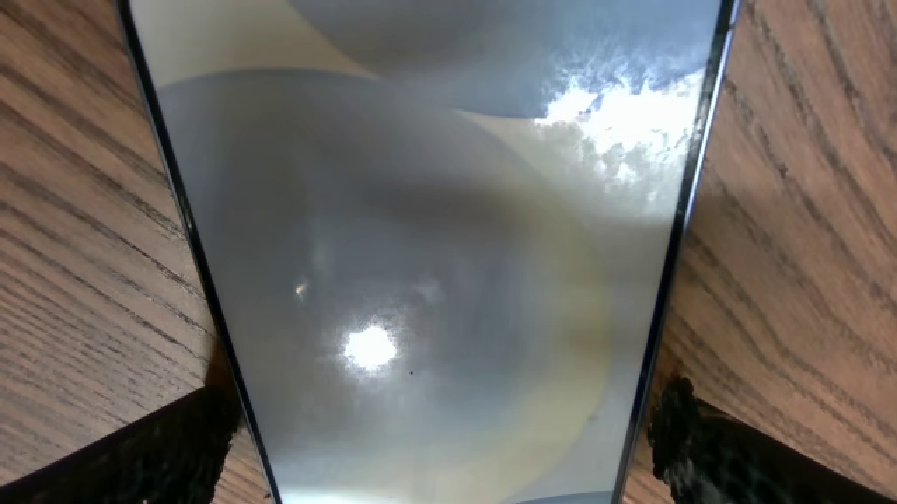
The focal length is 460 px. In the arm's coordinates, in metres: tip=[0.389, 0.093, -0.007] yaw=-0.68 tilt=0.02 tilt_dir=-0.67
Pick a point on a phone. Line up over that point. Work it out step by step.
Phone: at (435, 153)
Where the gripper would land: (445, 413)
Offset right in the picture ≈ -0.002 m
Offset up in the picture ≈ 0.056 m
Picture right, in the arm's axes = (cos(yaw), sin(yaw)) = (cos(-0.68), sin(-0.68)) = (0.778, -0.629)
Picture up, in the arm's axes = (-sin(yaw), cos(yaw)) = (0.629, 0.778)
Move = offset right · picture right + offset up · picture up = -0.002 · (0.778, -0.629) + 0.056 · (0.629, 0.778) = (0.034, 0.045) m
Target = tip + move = (0.389, 0.093) + (0.034, 0.045) = (0.423, 0.138) m
Distance to move = √(0.034² + 0.045²) = 0.056 m
Lined up before moving (within 0.02 m)? 0.056 ≥ 0.02, so no
